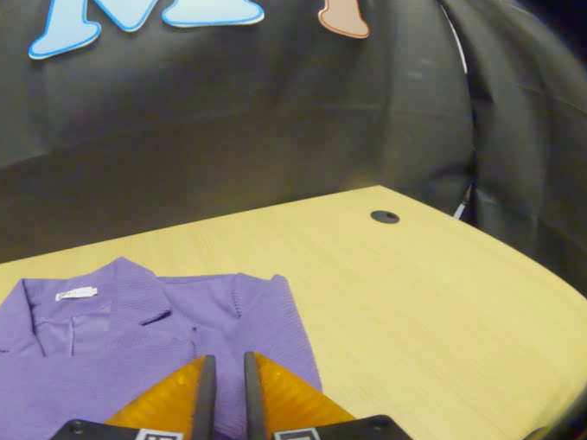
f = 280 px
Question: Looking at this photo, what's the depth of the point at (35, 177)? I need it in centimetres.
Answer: That's 28.5 centimetres.

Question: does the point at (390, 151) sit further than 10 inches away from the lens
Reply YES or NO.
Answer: YES.

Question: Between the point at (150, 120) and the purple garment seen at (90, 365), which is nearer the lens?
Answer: The nearer one is the purple garment seen at (90, 365).

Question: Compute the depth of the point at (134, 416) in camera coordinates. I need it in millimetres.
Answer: Roughly 61 millimetres from the viewpoint.

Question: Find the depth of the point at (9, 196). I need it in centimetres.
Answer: Close to 26.8 centimetres.

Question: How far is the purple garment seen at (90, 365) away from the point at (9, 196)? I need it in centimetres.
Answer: The distance is about 37.3 centimetres.

